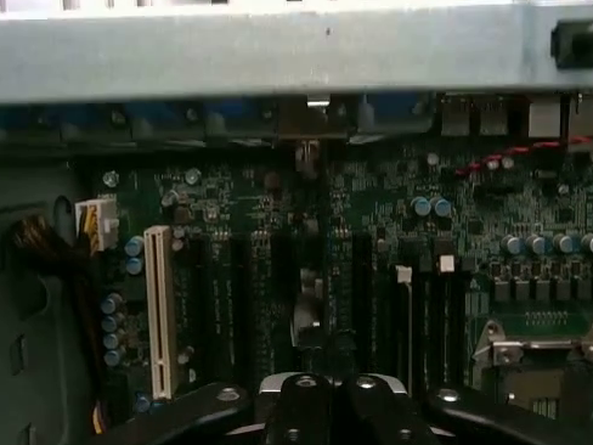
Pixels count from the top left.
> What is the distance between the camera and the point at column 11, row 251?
187 mm
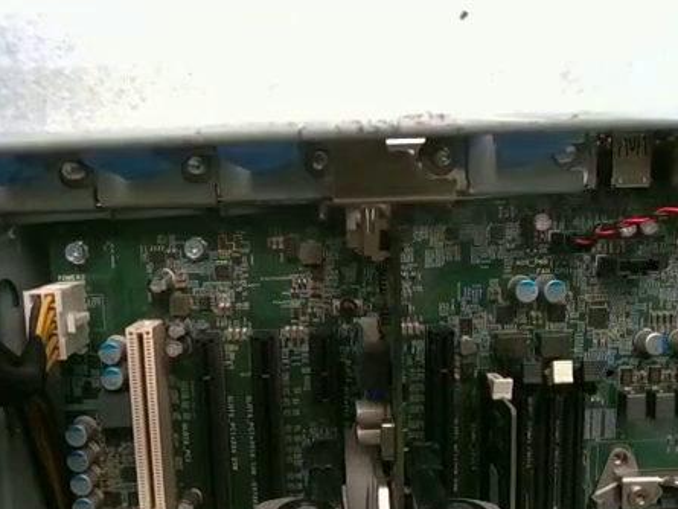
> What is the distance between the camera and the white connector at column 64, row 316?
191 mm
